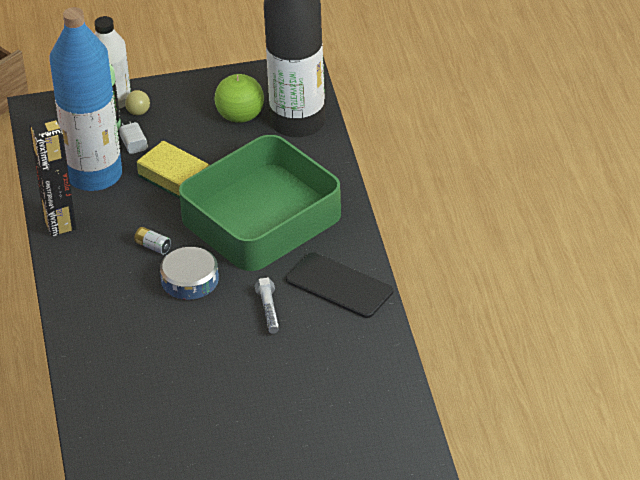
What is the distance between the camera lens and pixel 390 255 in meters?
4.337

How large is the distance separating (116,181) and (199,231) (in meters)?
0.191

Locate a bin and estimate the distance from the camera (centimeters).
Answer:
[260, 202], 352.1 centimeters

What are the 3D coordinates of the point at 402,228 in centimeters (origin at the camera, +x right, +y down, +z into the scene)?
(15.8, -2.2, 439.1)

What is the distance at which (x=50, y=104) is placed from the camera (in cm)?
371.6

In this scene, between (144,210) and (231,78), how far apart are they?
0.273 metres

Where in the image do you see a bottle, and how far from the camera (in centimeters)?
(85, 105), 344.2 centimeters

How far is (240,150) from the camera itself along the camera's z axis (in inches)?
138.77

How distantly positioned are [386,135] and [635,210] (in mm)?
531

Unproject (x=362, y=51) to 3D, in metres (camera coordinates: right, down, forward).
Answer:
(0.089, -0.394, 4.795)

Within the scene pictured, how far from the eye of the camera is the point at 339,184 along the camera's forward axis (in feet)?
11.346

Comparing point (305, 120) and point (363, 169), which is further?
point (363, 169)

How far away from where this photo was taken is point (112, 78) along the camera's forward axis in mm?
3594

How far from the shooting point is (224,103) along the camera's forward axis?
11.890 ft

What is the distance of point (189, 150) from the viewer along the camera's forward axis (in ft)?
11.880

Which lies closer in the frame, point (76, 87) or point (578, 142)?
point (76, 87)

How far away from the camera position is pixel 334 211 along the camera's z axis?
11.376 feet

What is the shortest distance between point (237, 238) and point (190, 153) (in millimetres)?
286

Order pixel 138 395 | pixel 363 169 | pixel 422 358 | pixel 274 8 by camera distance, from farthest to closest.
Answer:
1. pixel 363 169
2. pixel 422 358
3. pixel 274 8
4. pixel 138 395
